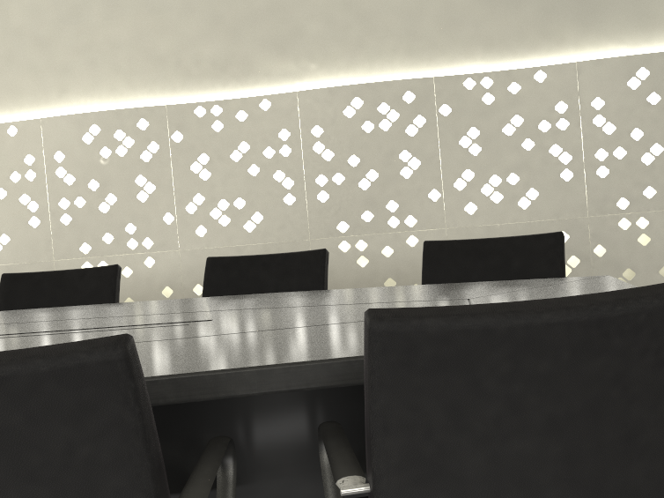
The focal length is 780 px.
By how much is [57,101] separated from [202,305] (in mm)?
2052

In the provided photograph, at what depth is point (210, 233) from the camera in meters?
3.48

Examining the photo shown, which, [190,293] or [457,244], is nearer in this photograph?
[457,244]

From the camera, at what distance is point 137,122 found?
3.50m

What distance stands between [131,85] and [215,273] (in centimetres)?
145

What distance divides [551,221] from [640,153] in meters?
0.46

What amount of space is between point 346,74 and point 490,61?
628 mm

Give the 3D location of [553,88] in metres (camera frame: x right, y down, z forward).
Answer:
(0.94, -0.68, 3.27)

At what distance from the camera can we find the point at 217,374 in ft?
3.59

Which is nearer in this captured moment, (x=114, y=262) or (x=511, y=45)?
(x=511, y=45)

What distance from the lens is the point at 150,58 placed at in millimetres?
3559

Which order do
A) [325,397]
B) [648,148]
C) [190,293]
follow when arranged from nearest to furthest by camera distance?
[325,397] → [648,148] → [190,293]

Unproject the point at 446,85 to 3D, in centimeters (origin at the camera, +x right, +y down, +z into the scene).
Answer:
(49, -70, 333)

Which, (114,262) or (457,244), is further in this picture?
(114,262)

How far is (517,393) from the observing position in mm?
840

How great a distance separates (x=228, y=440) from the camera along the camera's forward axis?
3.53 feet

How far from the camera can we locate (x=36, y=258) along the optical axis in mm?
3600

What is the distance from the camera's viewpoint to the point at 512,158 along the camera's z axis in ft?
10.8

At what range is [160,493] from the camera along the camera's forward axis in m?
0.86

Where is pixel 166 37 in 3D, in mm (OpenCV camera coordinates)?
(-750, -960, 3542)

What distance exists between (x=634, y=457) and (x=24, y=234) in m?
3.24

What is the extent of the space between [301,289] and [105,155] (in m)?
1.63

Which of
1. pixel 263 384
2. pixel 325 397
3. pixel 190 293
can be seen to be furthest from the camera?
pixel 190 293
